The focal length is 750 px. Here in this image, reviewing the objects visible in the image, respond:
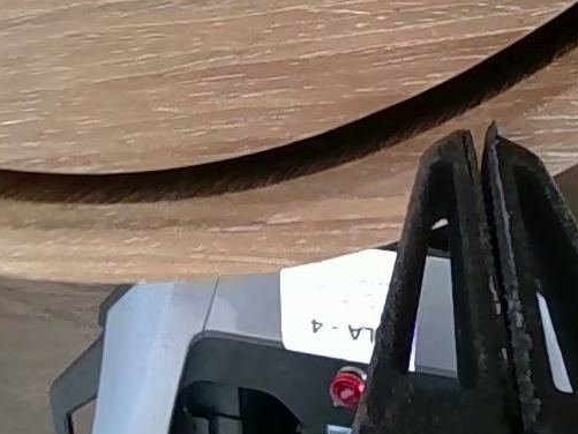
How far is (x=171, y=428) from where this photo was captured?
0.697 m

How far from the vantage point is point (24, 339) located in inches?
43.11

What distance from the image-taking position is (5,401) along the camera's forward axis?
1157mm

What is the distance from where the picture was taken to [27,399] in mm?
1140

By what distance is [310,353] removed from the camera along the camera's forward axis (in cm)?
59.7

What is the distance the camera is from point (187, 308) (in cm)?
62.9

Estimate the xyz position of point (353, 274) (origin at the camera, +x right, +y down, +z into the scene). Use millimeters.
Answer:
(49, 41, 546)

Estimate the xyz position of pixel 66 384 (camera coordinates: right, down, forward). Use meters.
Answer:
(-0.210, 0.161, 0.766)

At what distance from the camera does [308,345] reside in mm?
592

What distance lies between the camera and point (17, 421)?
1.166 metres

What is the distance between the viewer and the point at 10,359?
1121 mm
